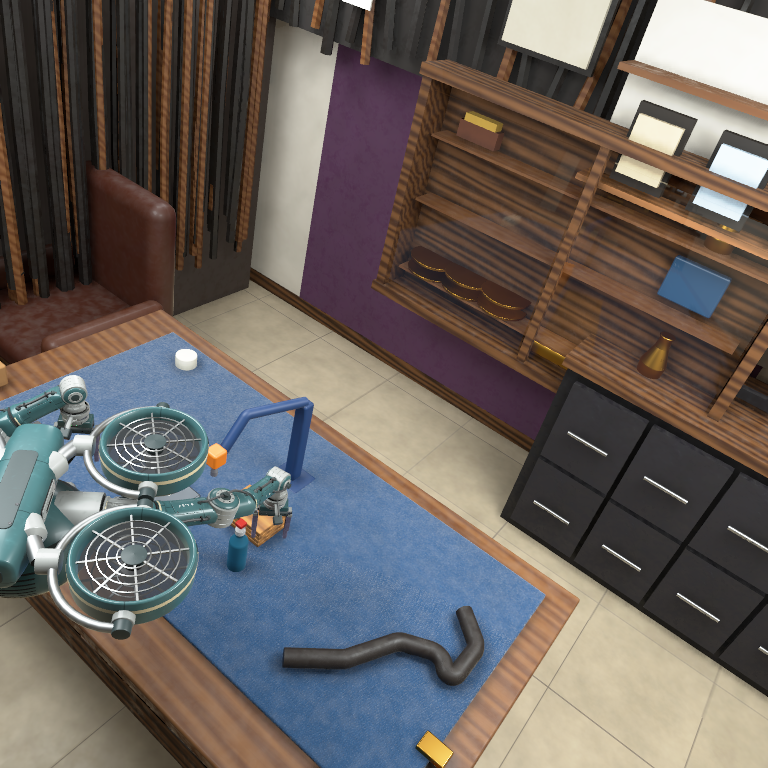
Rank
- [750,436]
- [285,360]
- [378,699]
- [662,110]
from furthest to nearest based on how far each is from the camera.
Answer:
[285,360] > [750,436] > [662,110] > [378,699]

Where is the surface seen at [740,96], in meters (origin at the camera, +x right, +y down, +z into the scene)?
(1.336, -1.077, 2.550)

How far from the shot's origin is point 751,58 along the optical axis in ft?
8.20

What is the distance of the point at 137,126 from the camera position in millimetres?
3417

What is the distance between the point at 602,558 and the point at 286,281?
2.88 m

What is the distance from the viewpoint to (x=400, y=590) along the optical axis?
7.316 ft

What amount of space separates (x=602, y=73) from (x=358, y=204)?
1737mm

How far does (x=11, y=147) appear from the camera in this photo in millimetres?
3144

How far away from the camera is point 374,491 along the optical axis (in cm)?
256.1

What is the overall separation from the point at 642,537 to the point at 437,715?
1664mm

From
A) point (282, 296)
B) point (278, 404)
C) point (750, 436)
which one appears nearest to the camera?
point (278, 404)

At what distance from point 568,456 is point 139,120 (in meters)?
2.68

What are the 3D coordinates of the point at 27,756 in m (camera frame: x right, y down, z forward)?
(-1.224, 1.279, 2.336)

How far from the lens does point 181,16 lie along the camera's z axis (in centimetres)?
331.6

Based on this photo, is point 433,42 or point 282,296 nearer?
point 433,42

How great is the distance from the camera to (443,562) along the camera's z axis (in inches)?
92.91

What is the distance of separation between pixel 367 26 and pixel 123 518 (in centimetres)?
300.2

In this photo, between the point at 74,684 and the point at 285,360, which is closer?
the point at 74,684

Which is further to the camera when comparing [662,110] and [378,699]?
[662,110]

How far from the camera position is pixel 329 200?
440.5 cm

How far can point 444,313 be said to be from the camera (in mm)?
3574

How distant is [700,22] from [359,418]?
102.23 inches

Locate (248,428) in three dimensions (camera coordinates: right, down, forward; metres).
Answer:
(-0.536, 0.176, 2.690)
